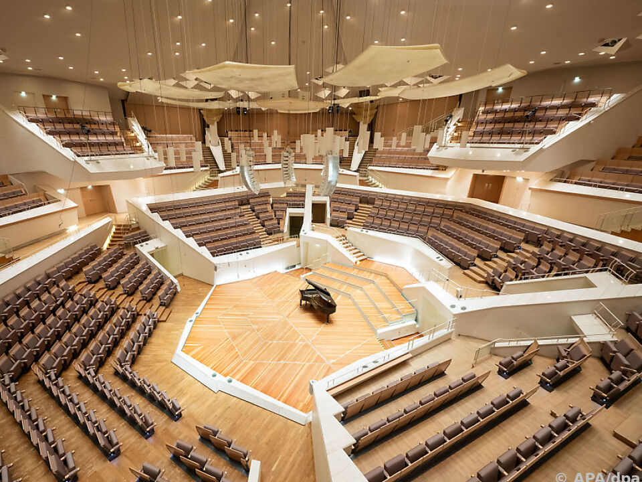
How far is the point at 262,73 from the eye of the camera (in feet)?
11.7

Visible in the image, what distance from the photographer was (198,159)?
267 inches

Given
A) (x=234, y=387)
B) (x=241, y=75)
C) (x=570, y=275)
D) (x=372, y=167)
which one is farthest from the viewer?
(x=372, y=167)

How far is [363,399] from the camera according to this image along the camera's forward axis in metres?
4.14

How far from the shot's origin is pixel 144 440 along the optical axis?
424 cm

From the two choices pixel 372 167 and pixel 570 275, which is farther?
pixel 372 167

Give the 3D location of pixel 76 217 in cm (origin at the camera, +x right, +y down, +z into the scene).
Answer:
(-866, -84, 1023)

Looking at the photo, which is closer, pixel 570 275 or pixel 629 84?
pixel 570 275

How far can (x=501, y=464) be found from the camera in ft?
10.6

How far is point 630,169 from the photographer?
8.75m

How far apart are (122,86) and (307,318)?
6607mm

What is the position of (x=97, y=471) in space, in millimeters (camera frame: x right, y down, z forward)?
(-2820, 2913, 3654)

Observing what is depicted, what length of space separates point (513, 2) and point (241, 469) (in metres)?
9.40

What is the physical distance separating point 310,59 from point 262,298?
8.02 metres

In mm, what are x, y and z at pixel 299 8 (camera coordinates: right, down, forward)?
(-477, -5261, 6543)

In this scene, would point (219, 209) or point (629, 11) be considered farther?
point (219, 209)

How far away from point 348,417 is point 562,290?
17.9ft

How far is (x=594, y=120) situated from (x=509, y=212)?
3.94 metres

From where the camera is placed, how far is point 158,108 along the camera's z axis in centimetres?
1591

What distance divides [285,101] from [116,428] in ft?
21.6

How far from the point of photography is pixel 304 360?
6.31 m

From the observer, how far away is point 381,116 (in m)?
17.8

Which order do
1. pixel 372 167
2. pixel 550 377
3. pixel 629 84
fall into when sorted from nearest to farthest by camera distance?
1. pixel 550 377
2. pixel 629 84
3. pixel 372 167
